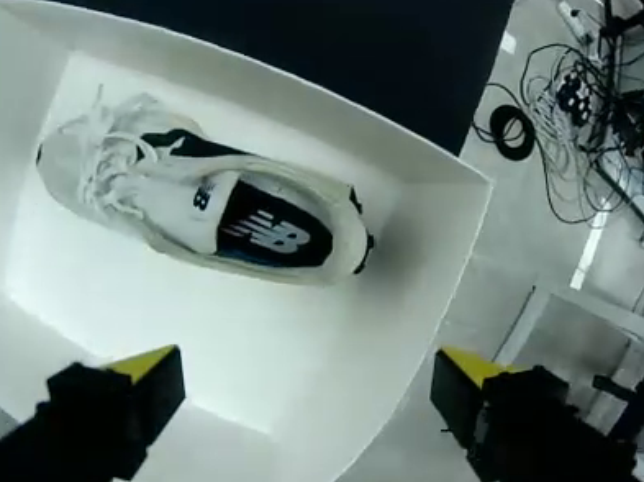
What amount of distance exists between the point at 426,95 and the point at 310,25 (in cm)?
12.6

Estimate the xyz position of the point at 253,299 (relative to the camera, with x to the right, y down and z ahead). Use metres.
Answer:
(-0.062, 0.053, 0.307)

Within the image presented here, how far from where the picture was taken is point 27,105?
0.223 metres

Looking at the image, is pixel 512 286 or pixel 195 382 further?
pixel 512 286

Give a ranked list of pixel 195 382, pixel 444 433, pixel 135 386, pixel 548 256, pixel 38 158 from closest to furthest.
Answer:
pixel 135 386, pixel 38 158, pixel 195 382, pixel 548 256, pixel 444 433

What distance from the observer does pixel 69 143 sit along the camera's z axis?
0.216 m

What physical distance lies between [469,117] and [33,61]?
0.424 metres

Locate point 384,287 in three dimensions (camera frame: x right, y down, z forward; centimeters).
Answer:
(4.8, 3.6, 25.9)

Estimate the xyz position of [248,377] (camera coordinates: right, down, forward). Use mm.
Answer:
(-72, 136, 319)

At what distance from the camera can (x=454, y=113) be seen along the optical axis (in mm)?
297

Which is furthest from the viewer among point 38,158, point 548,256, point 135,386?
point 548,256

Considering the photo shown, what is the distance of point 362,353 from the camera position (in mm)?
246

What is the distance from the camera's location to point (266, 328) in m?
0.312

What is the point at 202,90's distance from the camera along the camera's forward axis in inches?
10.45

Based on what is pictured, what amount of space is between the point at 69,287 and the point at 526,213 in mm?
1352

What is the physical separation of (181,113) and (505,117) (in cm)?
117.4

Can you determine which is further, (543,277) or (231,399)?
(543,277)

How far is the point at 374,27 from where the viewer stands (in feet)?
0.912

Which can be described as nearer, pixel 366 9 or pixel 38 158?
pixel 38 158

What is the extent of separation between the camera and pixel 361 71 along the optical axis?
0.284 m

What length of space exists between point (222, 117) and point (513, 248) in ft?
3.940

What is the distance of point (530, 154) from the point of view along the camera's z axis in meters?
1.100

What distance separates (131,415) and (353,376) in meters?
0.202
